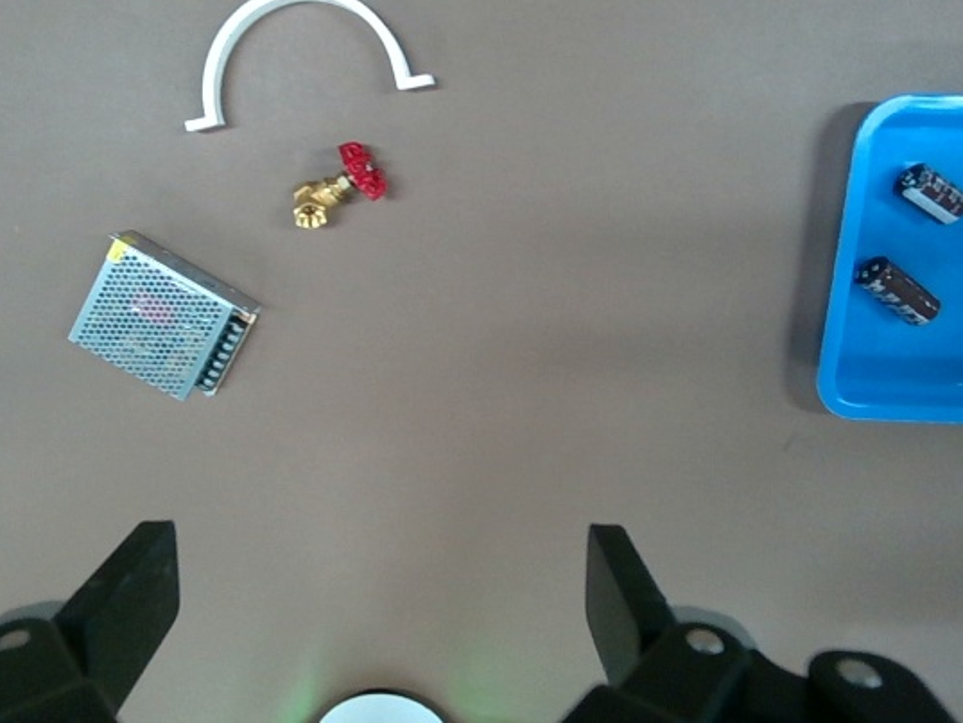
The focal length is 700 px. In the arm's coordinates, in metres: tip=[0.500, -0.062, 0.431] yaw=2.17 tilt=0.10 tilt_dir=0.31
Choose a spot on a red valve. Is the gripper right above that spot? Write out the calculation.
Red valve: at (361, 167)
Going straight down, the gripper lands at: (427, 278)
Error right in the image ≈ -0.048 m
Error up in the image ≈ 0.095 m
Image right, in the arm's axes = (cos(yaw), sin(yaw)) = (cos(2.17), sin(2.17)) = (-0.564, 0.826)
Image up, in the arm's axes = (-sin(yaw), cos(yaw)) = (-0.826, -0.564)
Move = error right · image right + error up · image up = -0.048 · (-0.564, 0.826) + 0.095 · (-0.826, -0.564) = (-0.051, -0.093) m
New position = tip + move = (0.500, -0.062) + (-0.051, -0.093) = (0.449, -0.155) m
Distance to move = √((-0.051)² + (-0.093)²) = 0.106 m
Lined up (within 0.02 m)? 0.106 ≥ 0.02, so no
